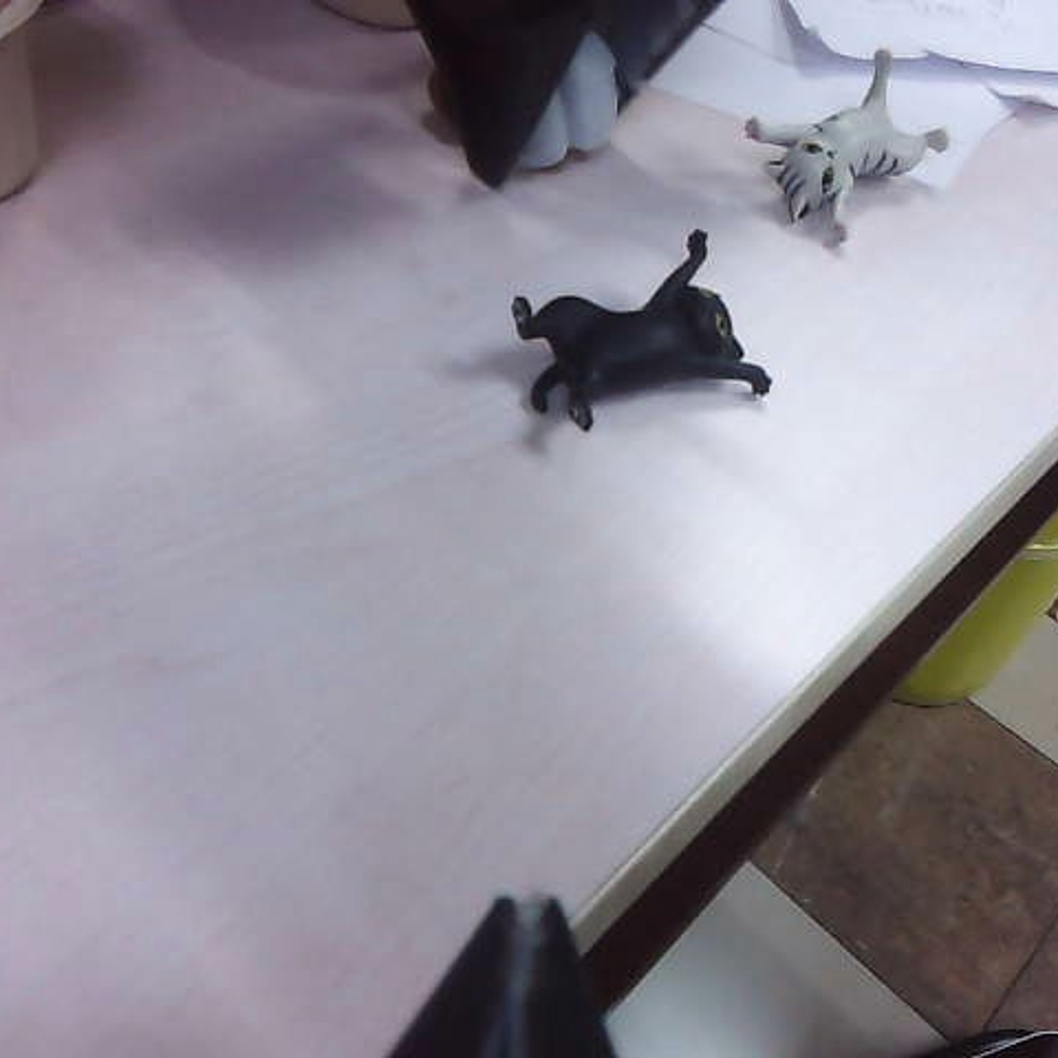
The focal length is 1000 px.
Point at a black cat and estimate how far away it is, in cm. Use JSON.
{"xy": [677, 336], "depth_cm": 23.4}
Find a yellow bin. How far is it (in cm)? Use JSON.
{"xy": [979, 644], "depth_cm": 92.3}
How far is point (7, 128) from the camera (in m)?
0.25
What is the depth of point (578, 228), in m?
0.28
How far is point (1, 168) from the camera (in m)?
0.25
